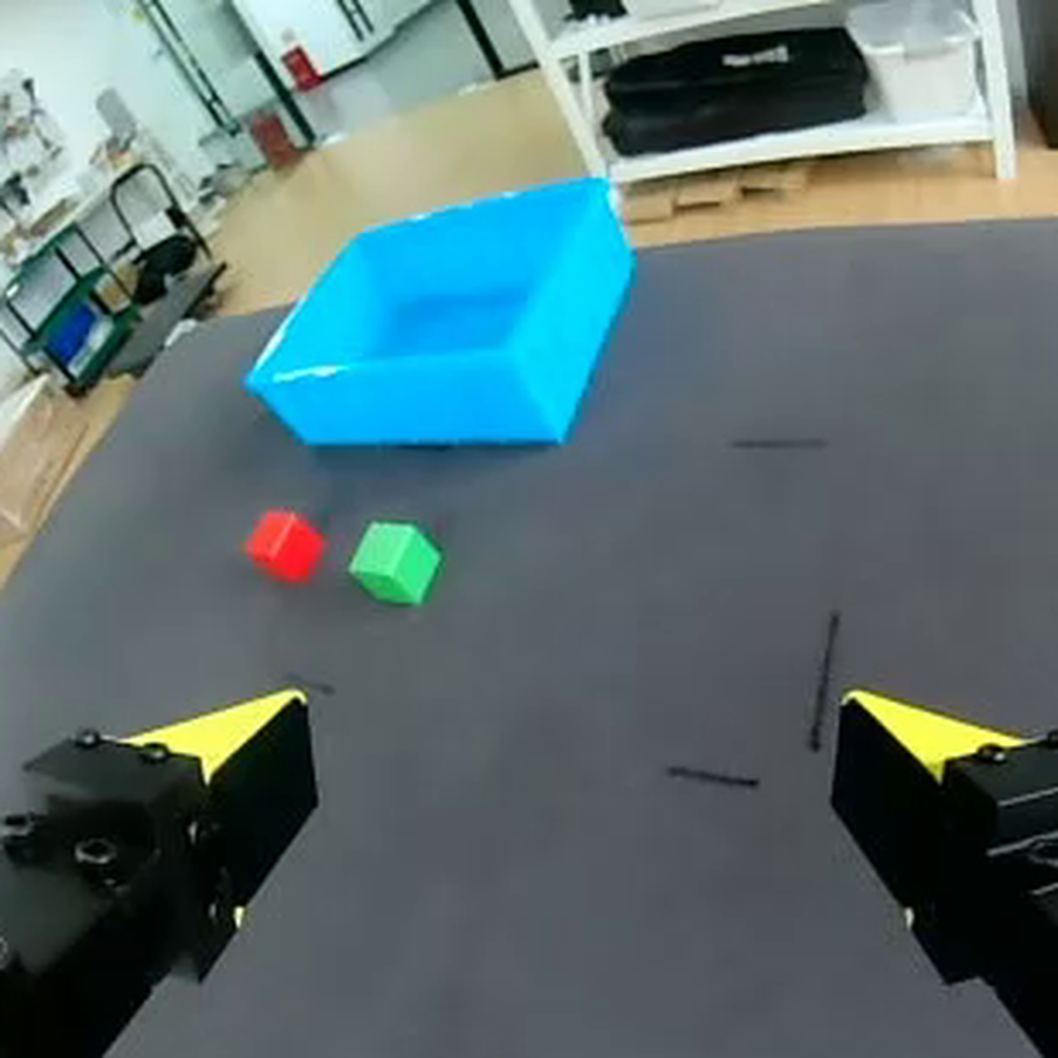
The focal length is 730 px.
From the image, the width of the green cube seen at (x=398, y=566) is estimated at 0.045 m.
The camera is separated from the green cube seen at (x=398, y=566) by 0.351 m.
